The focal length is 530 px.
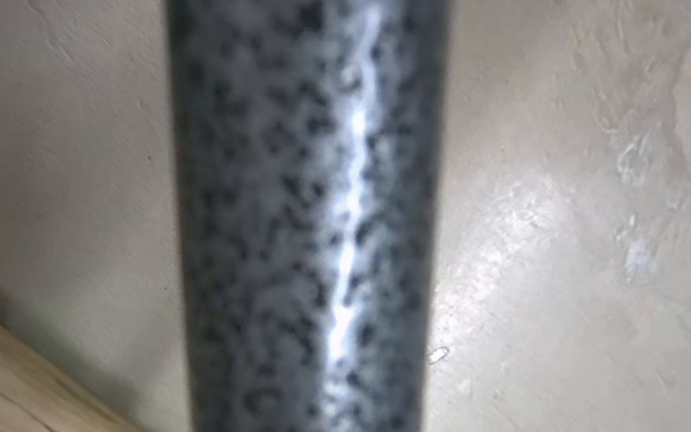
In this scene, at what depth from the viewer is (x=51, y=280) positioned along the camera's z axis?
0.163 metres

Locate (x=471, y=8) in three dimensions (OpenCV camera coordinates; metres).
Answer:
(0.038, -0.058, 0.173)

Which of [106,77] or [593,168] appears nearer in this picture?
[106,77]

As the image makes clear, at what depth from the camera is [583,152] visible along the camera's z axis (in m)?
0.183

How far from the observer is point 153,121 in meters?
0.163

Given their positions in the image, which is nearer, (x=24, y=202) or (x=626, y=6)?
(x=24, y=202)

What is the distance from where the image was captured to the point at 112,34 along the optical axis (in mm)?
159

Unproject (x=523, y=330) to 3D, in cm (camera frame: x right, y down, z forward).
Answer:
(6.2, 3.8, 18.6)

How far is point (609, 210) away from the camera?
186 millimetres

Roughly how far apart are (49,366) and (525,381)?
161 millimetres

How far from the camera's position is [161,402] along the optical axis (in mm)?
171

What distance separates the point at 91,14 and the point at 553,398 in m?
0.192

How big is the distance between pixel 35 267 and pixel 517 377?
16.6 centimetres

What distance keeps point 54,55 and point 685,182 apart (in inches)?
8.10

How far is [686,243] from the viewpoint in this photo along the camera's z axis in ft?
0.628

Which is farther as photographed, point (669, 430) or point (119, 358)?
point (669, 430)

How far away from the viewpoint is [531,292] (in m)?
0.185

